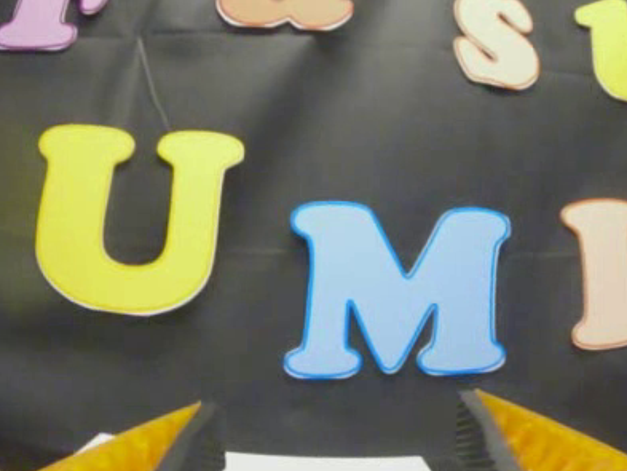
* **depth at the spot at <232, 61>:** 810 mm.
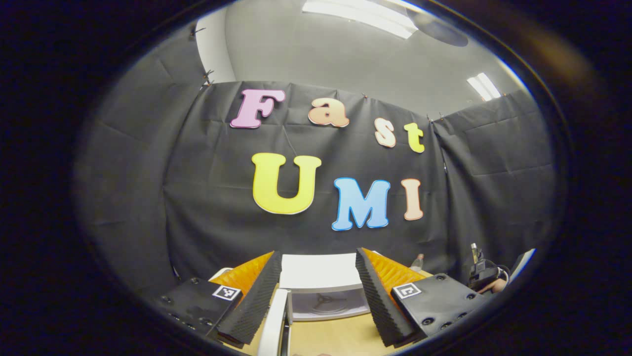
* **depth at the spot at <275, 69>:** 1633 mm.
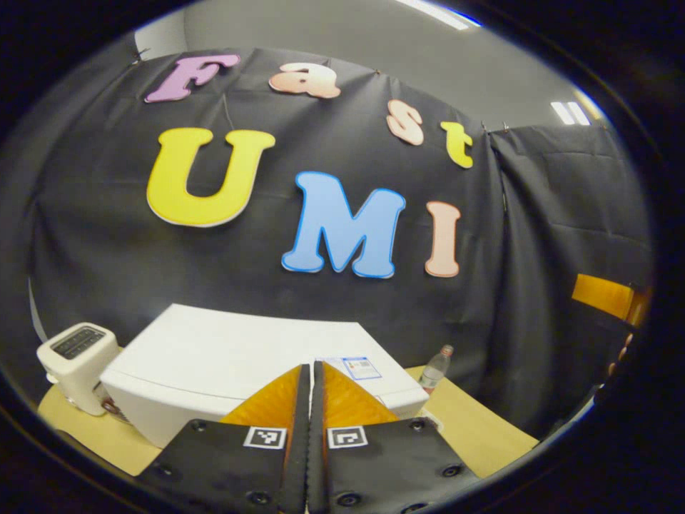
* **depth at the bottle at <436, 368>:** 486 mm.
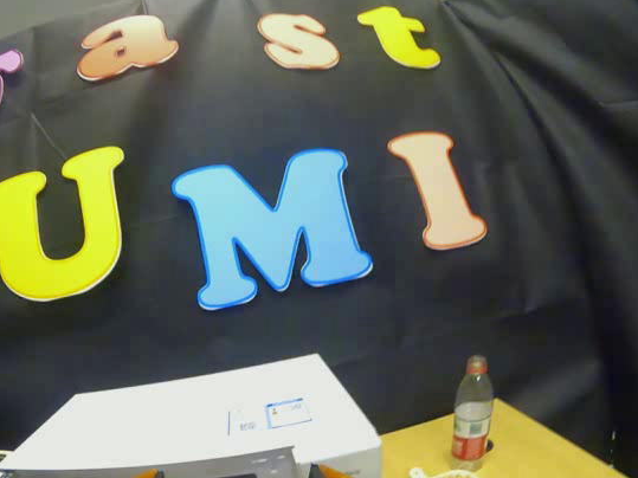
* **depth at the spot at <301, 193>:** 731 mm.
